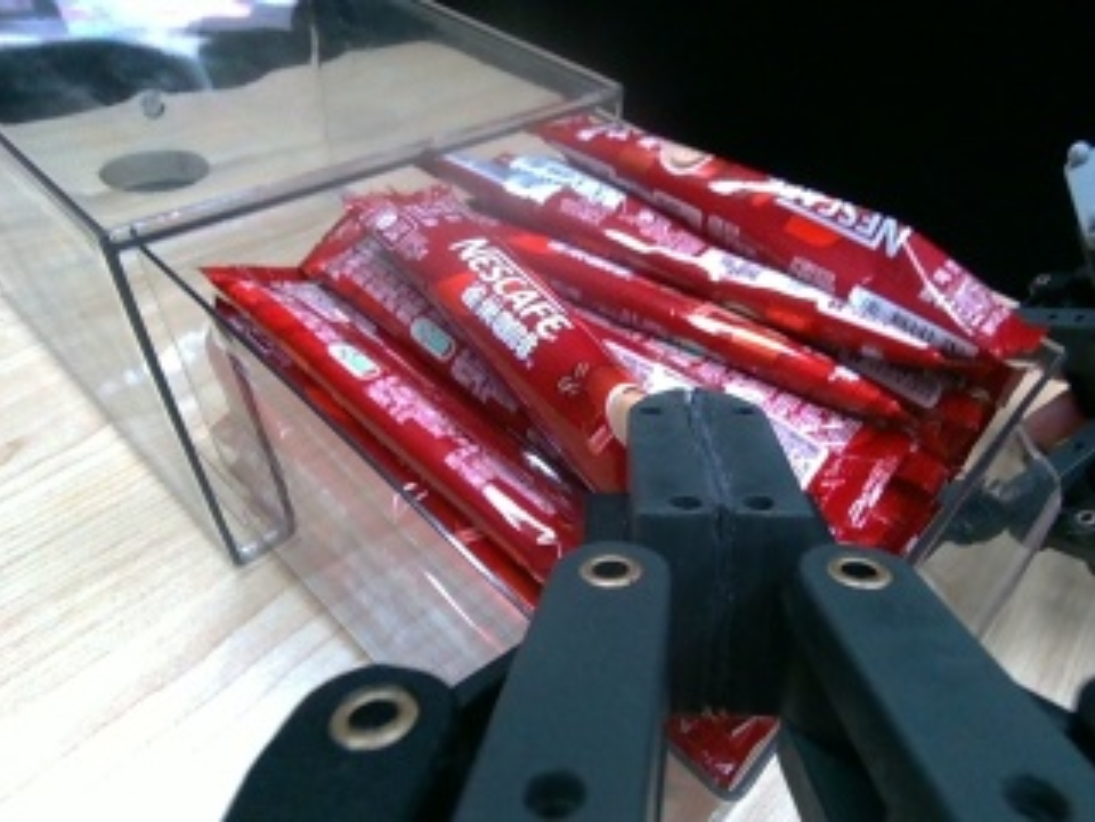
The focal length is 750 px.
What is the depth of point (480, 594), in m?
0.132
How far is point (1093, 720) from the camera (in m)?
0.055
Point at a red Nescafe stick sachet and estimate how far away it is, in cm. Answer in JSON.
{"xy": [816, 234], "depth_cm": 18.2}
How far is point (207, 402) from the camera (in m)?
0.179
